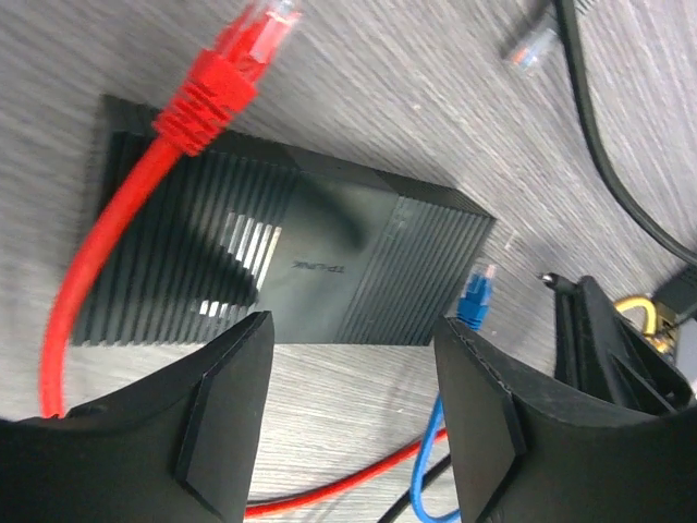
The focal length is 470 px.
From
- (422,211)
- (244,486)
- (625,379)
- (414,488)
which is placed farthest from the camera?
(414,488)

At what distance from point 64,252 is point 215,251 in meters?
0.049

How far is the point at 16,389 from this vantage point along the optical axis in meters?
0.163

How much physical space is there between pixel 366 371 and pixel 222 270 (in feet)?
0.410

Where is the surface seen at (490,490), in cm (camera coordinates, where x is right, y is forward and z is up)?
(2.6, 8.4, -4.2)

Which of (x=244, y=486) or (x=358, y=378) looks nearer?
(x=244, y=486)

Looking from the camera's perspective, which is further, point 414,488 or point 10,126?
point 414,488

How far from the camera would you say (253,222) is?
139mm

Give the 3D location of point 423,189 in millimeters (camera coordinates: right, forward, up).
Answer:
(29, 180, 28)

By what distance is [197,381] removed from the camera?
0.289 feet

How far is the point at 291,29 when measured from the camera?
141 millimetres

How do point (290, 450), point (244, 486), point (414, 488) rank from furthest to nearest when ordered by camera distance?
point (414, 488) > point (290, 450) > point (244, 486)

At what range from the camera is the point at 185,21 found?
0.128 m

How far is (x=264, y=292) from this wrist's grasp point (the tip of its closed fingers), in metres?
0.030

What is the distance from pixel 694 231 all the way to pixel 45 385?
0.392 meters

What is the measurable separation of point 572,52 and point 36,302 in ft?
0.666

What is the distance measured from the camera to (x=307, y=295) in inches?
6.45

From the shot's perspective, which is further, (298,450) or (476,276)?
(298,450)

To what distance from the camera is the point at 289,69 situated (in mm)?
146

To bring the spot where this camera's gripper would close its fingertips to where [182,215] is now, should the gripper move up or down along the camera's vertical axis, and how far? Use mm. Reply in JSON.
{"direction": "up", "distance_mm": 31}

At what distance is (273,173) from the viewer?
13.4 cm

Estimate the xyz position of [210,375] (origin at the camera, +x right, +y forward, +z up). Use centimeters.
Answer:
(-2.7, 9.2, -2.2)

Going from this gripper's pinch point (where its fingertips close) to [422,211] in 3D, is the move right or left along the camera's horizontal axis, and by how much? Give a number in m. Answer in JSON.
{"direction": "right", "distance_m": 0.025}

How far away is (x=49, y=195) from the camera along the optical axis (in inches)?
5.35

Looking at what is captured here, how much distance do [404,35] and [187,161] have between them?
86 millimetres

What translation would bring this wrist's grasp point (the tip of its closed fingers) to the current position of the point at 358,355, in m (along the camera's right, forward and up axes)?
(0.005, 0.085, -0.028)

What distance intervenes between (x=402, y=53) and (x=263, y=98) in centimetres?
5.1
